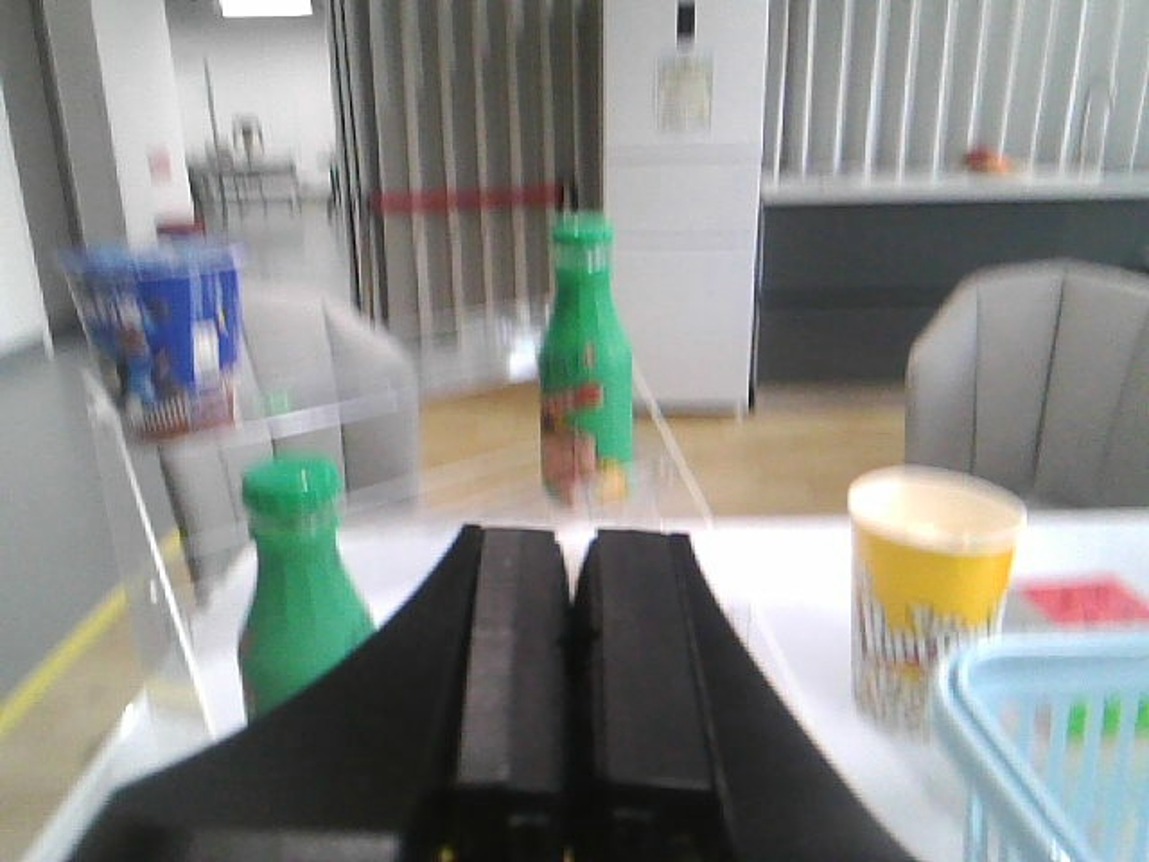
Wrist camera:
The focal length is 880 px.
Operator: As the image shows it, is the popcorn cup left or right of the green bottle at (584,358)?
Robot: right
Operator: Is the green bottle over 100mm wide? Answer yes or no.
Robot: no
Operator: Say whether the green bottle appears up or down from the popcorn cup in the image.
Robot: up
